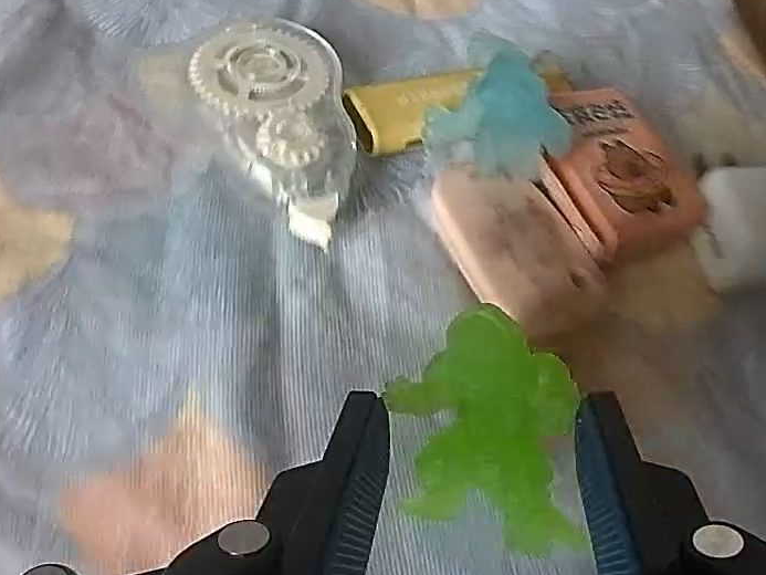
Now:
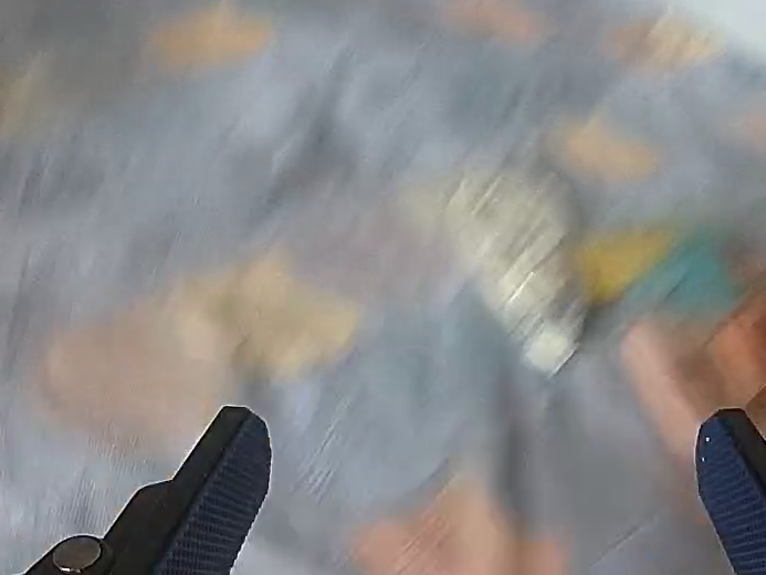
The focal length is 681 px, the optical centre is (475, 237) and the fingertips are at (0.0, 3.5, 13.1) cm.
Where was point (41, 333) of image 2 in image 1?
out of view
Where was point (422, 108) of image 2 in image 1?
out of view
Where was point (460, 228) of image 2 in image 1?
[198, 99]
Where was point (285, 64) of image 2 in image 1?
out of view
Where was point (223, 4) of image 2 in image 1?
out of view
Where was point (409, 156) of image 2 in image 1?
[154, 28]
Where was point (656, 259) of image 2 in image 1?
[459, 99]
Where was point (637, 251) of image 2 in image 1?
[437, 94]
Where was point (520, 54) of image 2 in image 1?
out of view
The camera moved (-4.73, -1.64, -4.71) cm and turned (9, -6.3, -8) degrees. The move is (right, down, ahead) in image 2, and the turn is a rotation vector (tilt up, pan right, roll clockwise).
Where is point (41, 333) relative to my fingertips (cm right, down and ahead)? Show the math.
In image 1: out of view, so can't triangulate
Depth by eye ≈ 16.0 cm
Right of the camera ≈ -12.1 cm
Down from the camera ≈ 2.7 cm
Offset = (right, down, depth) − fingertips = (-12.1, 2.7, 16.0) − (0.0, 3.5, 13.1) = (-12.1, -0.8, 2.9) cm
Between the fingers? no
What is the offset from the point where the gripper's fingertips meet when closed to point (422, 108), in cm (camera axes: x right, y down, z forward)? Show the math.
In image 1: out of view, so can't triangulate
Depth by eye ≈ 27.2 cm
Right of the camera = (x − centre x) × depth / focal length = (422 − 475) × 27.2 / 681 = -2.1 cm
Down from the camera = (y − centre y) × depth / focal length = (108 − 237) × 27.2 / 681 = -5.2 cm
Offset = (right, down, depth) − fingertips = (-2.1, -5.2, 27.2) − (0.0, 3.5, 13.1) = (-2.1, -8.7, 14.1) cm
Between the fingers? no
